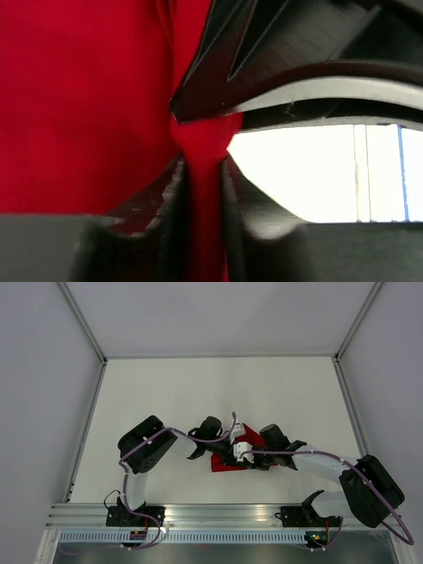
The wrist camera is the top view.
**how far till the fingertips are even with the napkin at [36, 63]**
about 0.013 meters

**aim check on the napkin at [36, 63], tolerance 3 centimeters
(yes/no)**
no

